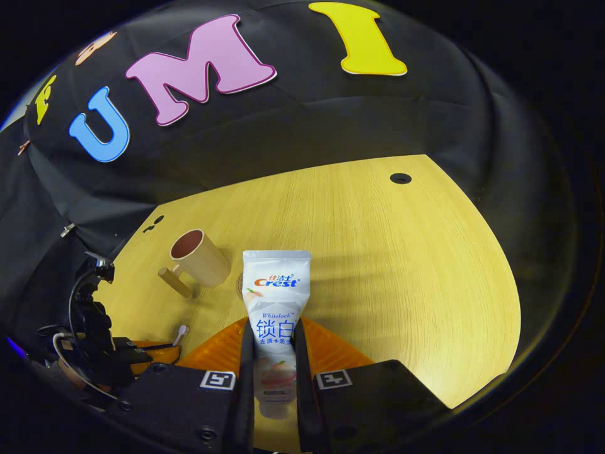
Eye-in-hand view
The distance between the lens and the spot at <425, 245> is 29.4 centimeters.
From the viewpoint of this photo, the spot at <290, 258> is 14.0 centimeters away.
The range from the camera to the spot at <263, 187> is 59.2 centimeters.
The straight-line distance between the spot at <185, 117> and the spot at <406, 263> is 63.6 centimeters.
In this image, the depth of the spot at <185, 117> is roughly 41.0 centimeters.
